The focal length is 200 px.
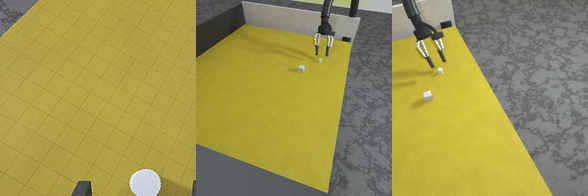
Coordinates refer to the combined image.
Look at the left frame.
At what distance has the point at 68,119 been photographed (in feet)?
0.57

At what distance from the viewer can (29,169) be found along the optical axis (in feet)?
0.53

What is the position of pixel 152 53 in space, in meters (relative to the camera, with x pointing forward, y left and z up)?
(0.197, -0.056, 0.044)

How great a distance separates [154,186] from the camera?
13.0 cm

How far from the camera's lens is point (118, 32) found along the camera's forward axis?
20.8cm

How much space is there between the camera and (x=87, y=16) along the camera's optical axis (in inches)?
8.48

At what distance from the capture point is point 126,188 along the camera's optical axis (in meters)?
0.15

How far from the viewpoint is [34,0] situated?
4.493 ft

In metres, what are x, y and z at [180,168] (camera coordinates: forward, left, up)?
(0.152, -0.070, -0.060)

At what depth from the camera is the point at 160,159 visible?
0.512 feet

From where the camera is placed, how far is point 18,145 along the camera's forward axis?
16.7cm
